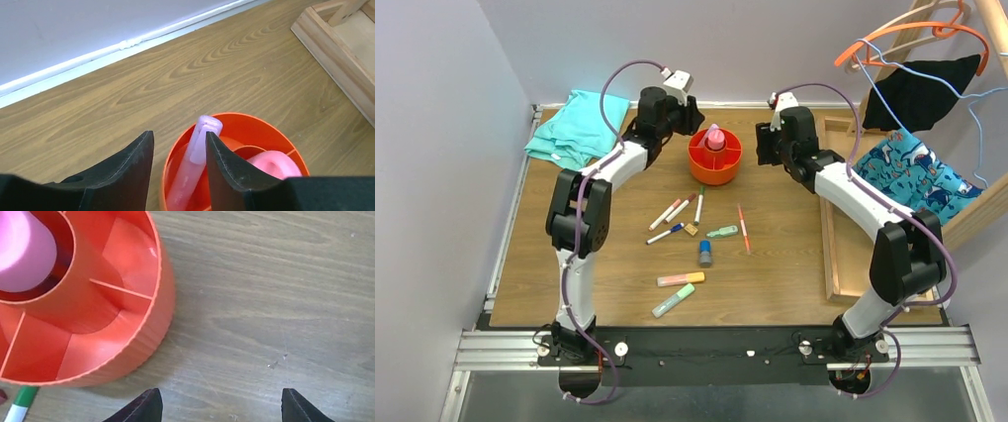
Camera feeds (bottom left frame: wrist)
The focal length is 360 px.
- fingertip-to-organiser near (x=136, y=334) distance (centimeters): 8.9
